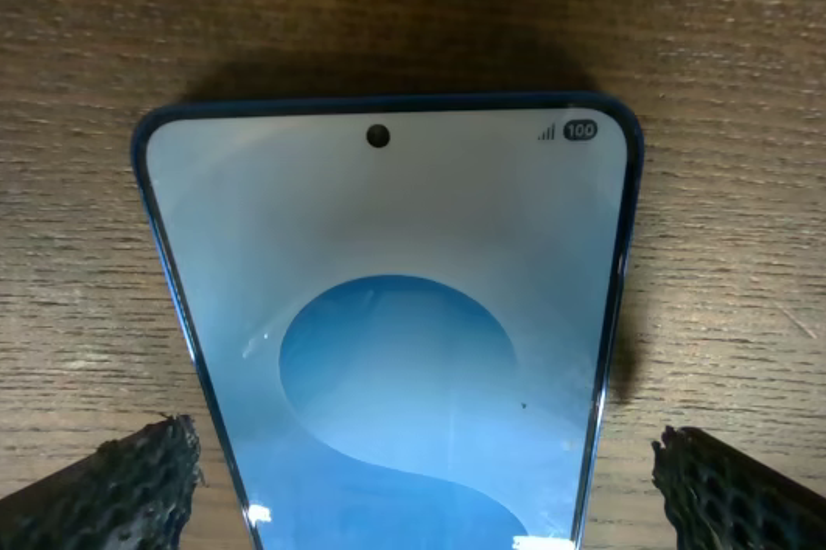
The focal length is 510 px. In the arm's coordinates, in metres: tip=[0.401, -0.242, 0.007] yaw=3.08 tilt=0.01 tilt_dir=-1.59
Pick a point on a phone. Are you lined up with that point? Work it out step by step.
Phone: pixel (392, 230)
Going straight down, the gripper lands at: (431, 440)
Offset right in the image ≈ -0.006 m
Offset up in the image ≈ 0.044 m
Image right, in the arm's axes = (cos(yaw), sin(yaw)) = (cos(3.08), sin(3.08)) = (-0.998, 0.062)
Image up, in the arm's axes = (-sin(yaw), cos(yaw)) = (-0.062, -0.998)
Move = offset right × image right + offset up × image up = -0.006 × (-0.998, 0.062) + 0.044 × (-0.062, -0.998) = (0.003, -0.044) m
Goal = tip + move = (0.401, -0.242) + (0.003, -0.044) = (0.404, -0.286) m
Length of the move = √(0.003² + (-0.044)²) = 0.044 m
Lined up (within 0.02 m)? 0.044 ≥ 0.02, so no
